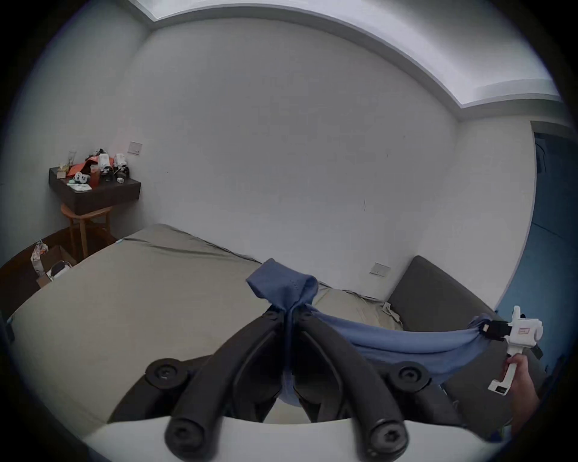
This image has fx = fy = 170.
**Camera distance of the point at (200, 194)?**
The point at (200, 194) sits about 40.3 inches away.

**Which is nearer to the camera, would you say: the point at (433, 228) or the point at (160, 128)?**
The point at (160, 128) sits closer.

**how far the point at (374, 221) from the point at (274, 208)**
Roughly 27.4 inches.

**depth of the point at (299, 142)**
About 37.2 inches.

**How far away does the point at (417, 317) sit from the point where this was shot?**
It's 35.1 inches away.

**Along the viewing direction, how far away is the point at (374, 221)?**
43.3 inches.

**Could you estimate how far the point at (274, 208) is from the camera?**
The camera is 41.9 inches from the point at (274, 208).

